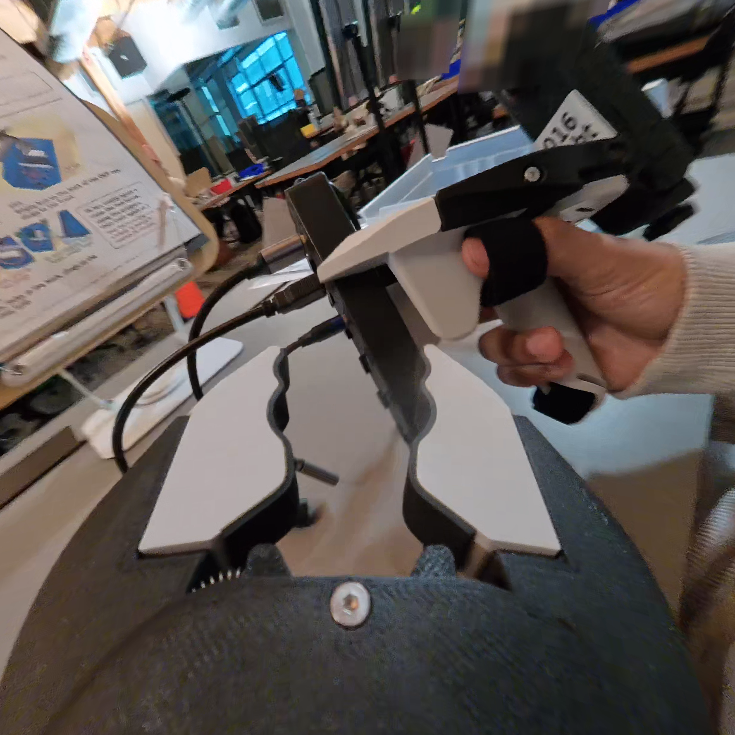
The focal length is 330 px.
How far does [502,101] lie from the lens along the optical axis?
0.641 ft

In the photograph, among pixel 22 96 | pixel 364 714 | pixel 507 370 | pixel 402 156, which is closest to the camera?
pixel 364 714

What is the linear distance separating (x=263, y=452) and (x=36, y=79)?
55.8 cm

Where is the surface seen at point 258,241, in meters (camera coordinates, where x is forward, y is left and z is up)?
(4.582, 1.516, 1.725)

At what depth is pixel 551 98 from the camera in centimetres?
17.4

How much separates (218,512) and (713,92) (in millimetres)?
2260

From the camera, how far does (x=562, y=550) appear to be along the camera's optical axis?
0.061 meters

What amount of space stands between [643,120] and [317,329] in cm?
18.1

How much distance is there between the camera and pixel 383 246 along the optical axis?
13.8 centimetres

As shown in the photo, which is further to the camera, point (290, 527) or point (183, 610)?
point (290, 527)

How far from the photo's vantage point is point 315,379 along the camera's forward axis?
370 millimetres

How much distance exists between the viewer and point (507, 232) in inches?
5.44

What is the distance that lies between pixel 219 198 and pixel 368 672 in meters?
4.625

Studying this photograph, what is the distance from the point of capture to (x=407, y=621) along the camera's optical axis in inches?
1.85

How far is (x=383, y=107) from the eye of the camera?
2.719m

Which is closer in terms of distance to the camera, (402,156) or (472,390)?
(472,390)

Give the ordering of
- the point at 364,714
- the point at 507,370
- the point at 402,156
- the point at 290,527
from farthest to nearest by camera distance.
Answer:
the point at 402,156 → the point at 507,370 → the point at 290,527 → the point at 364,714

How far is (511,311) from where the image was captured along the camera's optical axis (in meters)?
0.169

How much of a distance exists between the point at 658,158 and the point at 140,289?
43.5 centimetres

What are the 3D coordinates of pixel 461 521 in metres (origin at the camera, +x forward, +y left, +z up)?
(0.065, -0.018, -0.030)

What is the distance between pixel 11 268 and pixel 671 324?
509 millimetres

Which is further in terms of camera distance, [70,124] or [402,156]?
[402,156]

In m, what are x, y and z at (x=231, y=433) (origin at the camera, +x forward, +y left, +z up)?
(0.085, 0.036, -0.017)
